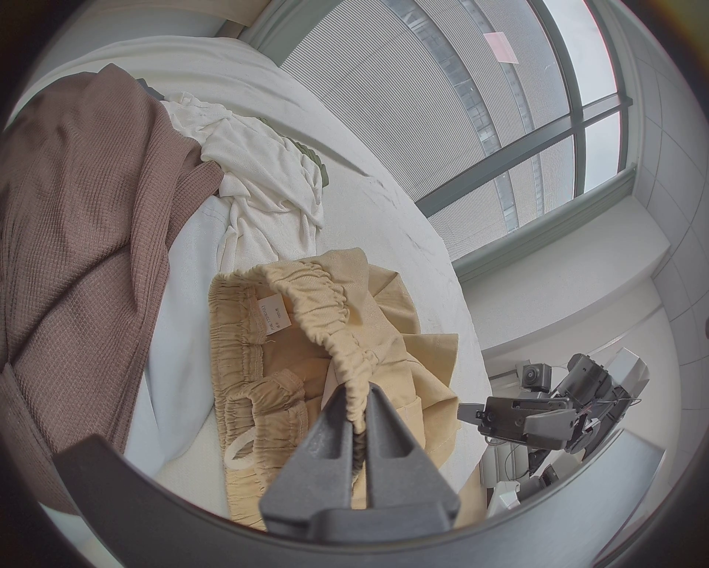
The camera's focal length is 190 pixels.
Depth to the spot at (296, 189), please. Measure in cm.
Looks like 19.2 centimeters.
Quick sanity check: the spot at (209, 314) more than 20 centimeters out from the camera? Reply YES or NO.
NO.
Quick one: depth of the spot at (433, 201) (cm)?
It's about 136.2 centimeters away.
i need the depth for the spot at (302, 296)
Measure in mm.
Approximately 78 millimeters.
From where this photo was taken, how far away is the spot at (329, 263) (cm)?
Close to 9.5 centimeters.
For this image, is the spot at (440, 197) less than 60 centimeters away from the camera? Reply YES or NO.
NO.
